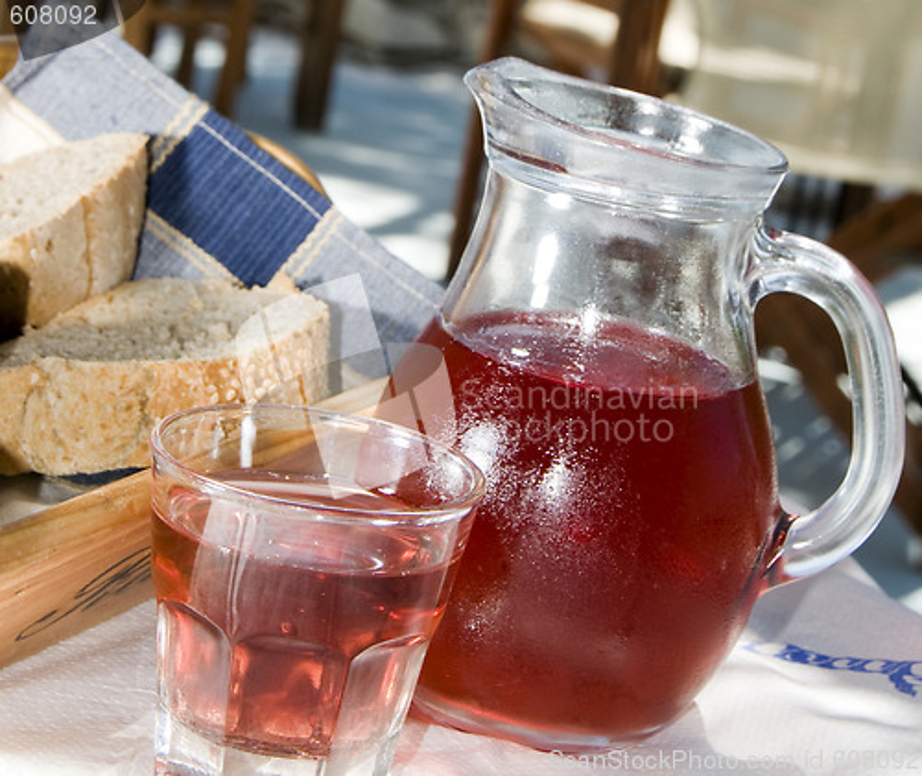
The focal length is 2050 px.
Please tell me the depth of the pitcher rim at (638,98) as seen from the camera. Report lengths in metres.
~0.559 m.

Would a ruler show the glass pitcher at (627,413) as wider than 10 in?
No.

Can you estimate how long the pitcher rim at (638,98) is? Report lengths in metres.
~0.085 m.

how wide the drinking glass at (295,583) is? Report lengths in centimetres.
~6.5 cm.

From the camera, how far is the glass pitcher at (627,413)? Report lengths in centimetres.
~49.7 cm.

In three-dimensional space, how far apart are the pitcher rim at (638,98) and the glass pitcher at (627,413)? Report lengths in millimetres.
~105 mm.

